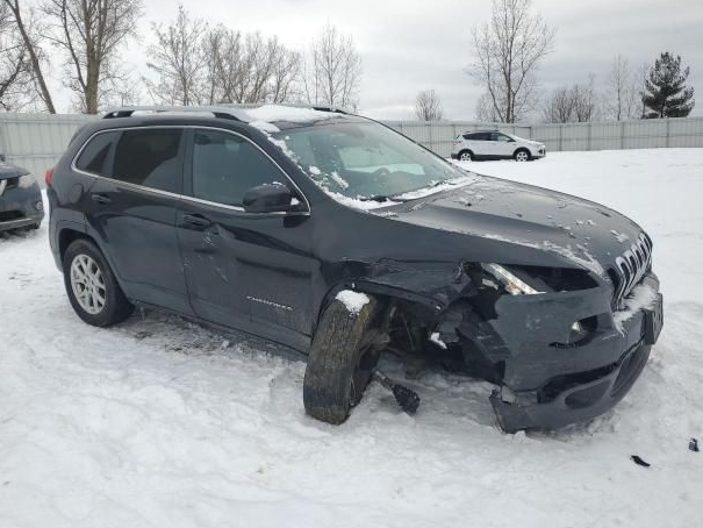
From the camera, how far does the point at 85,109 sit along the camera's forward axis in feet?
98.9

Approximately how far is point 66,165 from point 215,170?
1.77m

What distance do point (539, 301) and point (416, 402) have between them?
0.97 metres

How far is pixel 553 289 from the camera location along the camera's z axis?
2.54 m

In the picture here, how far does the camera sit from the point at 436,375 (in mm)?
3572

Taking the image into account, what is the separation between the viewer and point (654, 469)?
2564mm

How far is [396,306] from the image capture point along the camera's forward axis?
3.00 m

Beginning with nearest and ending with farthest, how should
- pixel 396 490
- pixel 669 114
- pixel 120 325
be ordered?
pixel 396 490
pixel 120 325
pixel 669 114

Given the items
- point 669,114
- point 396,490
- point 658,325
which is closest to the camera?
point 396,490

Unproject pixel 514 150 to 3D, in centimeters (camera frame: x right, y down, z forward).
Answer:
(709, -494, 2447)

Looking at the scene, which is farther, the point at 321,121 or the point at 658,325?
the point at 321,121

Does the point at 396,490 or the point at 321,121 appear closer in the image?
the point at 396,490

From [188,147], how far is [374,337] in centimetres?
184

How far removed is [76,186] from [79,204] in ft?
0.54

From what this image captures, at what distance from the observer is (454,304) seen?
2.67 metres

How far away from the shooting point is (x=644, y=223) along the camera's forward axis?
742cm

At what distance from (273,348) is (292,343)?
45 cm

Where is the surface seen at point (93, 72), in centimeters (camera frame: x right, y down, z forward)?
(-1304, -966, 2837)

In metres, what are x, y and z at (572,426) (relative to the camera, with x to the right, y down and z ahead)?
(1.15, 0.84, 2.92)

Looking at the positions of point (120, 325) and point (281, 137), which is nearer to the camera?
point (281, 137)

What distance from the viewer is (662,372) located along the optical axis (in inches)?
134

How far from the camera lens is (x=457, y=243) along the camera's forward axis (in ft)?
8.71

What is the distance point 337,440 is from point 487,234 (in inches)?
50.1
